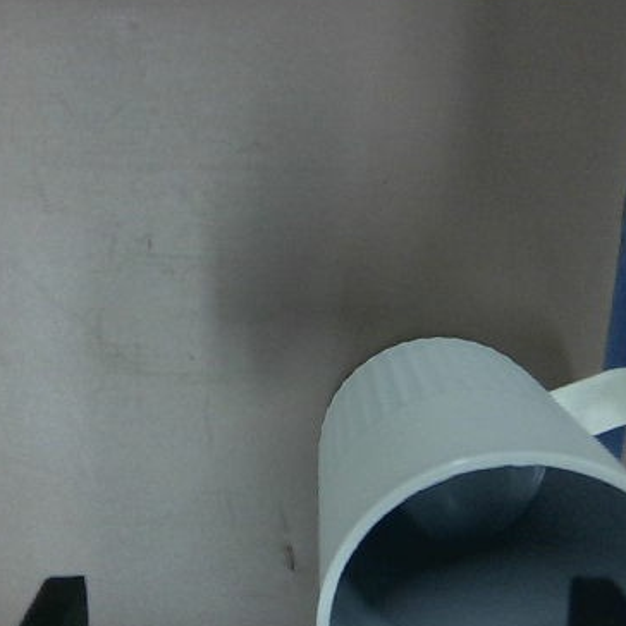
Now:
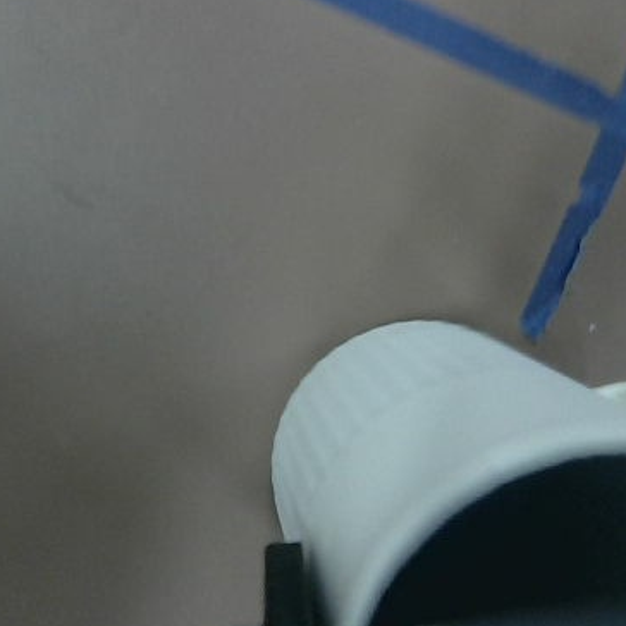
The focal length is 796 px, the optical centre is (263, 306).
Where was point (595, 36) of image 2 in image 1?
out of view
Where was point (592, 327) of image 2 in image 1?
out of view
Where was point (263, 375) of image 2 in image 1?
out of view
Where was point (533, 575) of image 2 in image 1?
out of view
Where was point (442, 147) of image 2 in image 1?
out of view
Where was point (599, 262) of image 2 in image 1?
out of view
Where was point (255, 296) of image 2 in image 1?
out of view
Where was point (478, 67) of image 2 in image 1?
out of view
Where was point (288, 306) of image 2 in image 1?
out of view
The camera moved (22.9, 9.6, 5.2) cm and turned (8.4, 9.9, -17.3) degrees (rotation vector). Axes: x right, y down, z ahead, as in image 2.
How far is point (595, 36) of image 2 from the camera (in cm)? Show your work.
Same point in image 1: out of view, so can't triangulate
Estimated depth ≈ 22.2 cm
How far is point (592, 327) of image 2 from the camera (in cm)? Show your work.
Same point in image 1: out of view, so can't triangulate
Estimated depth ≈ 23.2 cm
